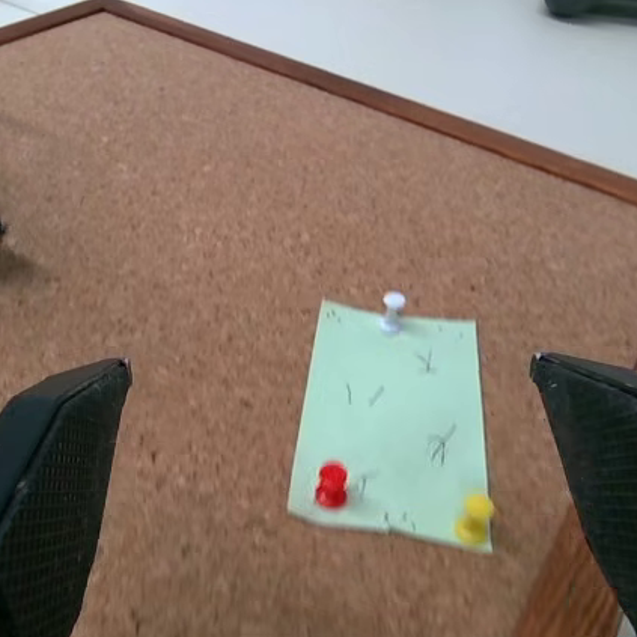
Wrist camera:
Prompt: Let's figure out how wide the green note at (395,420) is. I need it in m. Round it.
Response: 0.05 meters.

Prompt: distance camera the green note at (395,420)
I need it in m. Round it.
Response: 0.17 meters.

